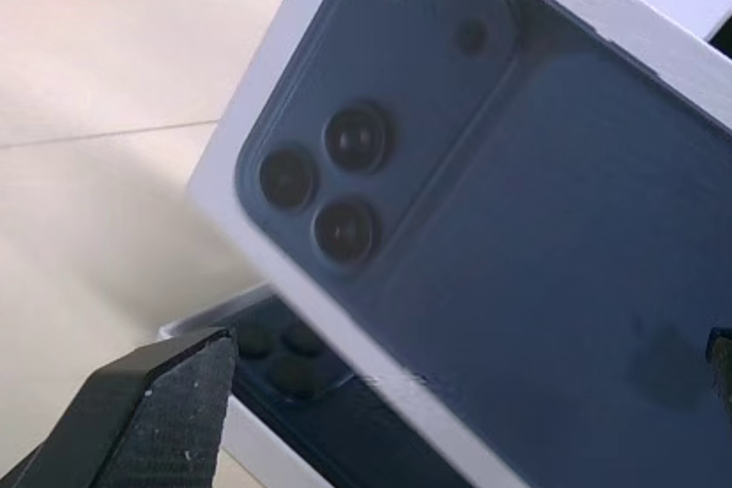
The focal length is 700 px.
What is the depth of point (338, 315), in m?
0.155
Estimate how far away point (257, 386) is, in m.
0.212
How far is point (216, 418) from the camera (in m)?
0.096
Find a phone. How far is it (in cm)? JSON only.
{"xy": [522, 213], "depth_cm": 13.4}
